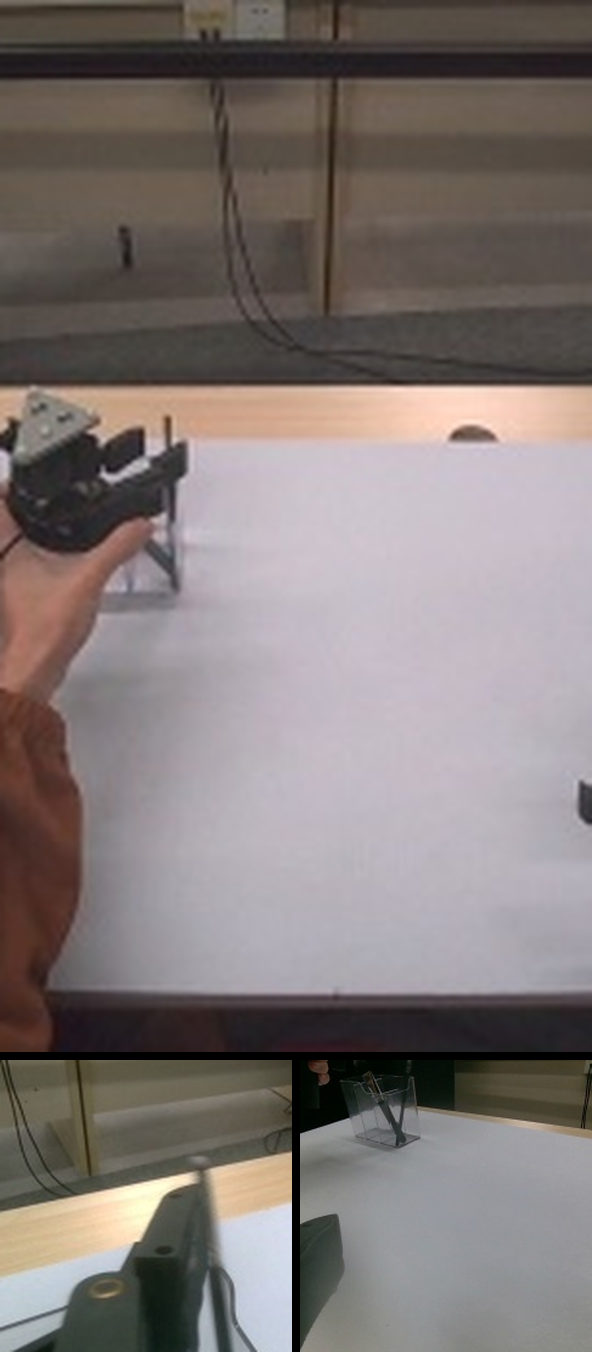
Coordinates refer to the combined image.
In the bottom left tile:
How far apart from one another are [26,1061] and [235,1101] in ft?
3.725

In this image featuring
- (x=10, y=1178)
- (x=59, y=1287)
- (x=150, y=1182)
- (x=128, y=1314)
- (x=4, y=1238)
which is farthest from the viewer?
(x=10, y=1178)

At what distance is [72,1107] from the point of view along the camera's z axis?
1.400 metres

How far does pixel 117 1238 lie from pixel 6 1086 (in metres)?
1.066

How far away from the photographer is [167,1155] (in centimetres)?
174.0

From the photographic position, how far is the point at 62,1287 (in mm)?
278

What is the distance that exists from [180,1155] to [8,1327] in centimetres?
153.5

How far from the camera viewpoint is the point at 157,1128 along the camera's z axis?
73.46 inches

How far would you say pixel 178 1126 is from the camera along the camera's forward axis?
1891mm

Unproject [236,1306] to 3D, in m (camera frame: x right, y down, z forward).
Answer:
(0.057, 0.063, 0.258)

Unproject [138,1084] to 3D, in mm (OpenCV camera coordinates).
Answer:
(-21, -414, 1450)

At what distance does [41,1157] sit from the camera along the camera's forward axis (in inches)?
64.89

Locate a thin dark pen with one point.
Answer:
[211,1244]

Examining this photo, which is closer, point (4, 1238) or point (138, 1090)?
point (4, 1238)

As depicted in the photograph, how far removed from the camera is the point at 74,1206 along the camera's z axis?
38.4 cm

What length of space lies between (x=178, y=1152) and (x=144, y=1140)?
0.503 ft

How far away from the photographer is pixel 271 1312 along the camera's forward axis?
0.830 feet

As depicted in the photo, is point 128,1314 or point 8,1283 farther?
point 8,1283
